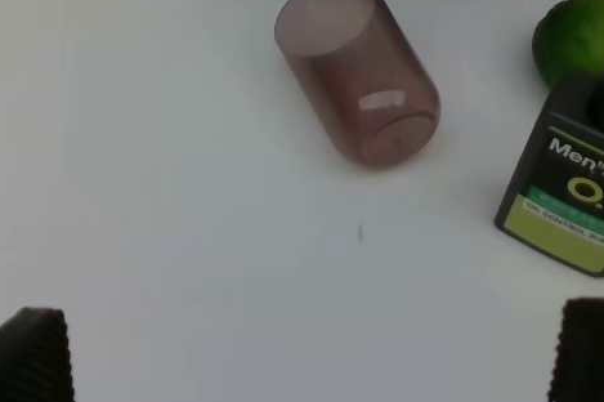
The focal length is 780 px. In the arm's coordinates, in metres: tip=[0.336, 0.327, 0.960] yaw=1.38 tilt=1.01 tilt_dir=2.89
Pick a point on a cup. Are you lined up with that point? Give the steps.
Cup: at (358, 70)
Going straight down, the gripper lands: below the image
Error right in the image ≈ 0.052 m
Error up in the image ≈ 0.216 m
Image right, in the arm's axes = (cos(yaw), sin(yaw)) = (cos(1.38), sin(1.38)) = (0.190, 0.982)
Image up, in the arm's axes = (-sin(yaw), cos(yaw)) = (-0.982, 0.190)
Move = error right × image right + error up × image up = 0.052 × (0.190, 0.982) + 0.216 × (-0.982, 0.190) = (-0.202, 0.092) m
Goal = tip + move = (0.336, 0.327) + (-0.202, 0.092) = (0.134, 0.419) m
Distance to move = √((-0.202)² + 0.092²) = 0.222 m
Lined up (within 0.02 m)? 0.222 ≥ 0.02, so no
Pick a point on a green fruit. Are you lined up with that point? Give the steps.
Green fruit: at (590, 34)
Going straight down, the gripper lands: below the image
Error right in the image ≈ 0.185 m
Error up in the image ≈ 0.251 m
Image right, in the arm's axes = (cos(yaw), sin(yaw)) = (cos(1.38), sin(1.38)) = (0.190, 0.982)
Image up, in the arm's axes = (-sin(yaw), cos(yaw)) = (-0.982, 0.190)
Move = error right × image right + error up × image up = 0.185 × (0.190, 0.982) + 0.251 × (-0.982, 0.190) = (-0.211, 0.229) m
Goal = tip + move = (0.336, 0.327) + (-0.211, 0.229) = (0.125, 0.556) m
Distance to move = √((-0.211)² + 0.229²) = 0.311 m
Lined up (within 0.02 m)? 0.311 ≥ 0.02, so no
